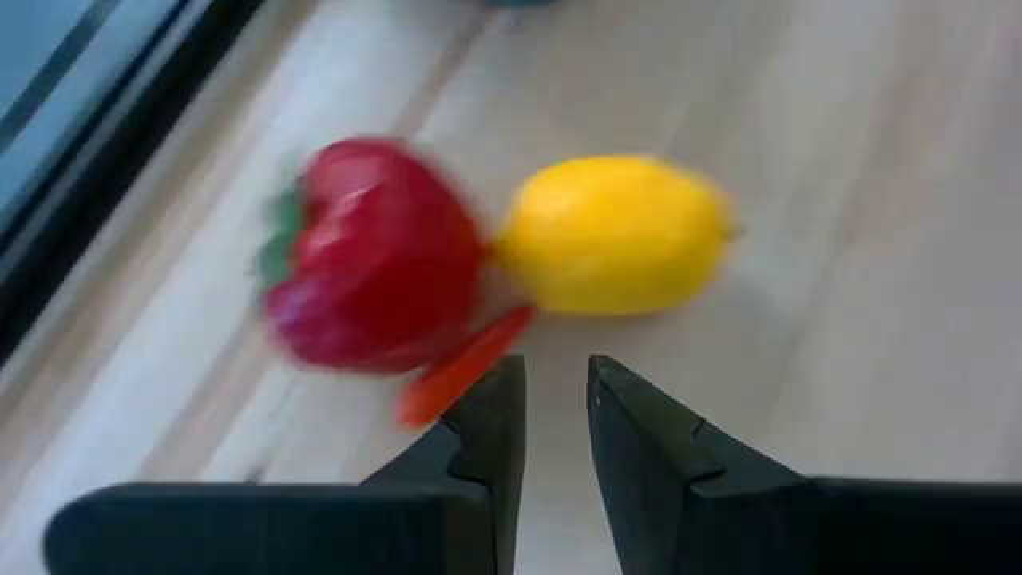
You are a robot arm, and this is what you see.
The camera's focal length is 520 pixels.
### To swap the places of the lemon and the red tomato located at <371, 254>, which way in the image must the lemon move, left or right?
left

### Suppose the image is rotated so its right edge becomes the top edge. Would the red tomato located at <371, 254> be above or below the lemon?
below

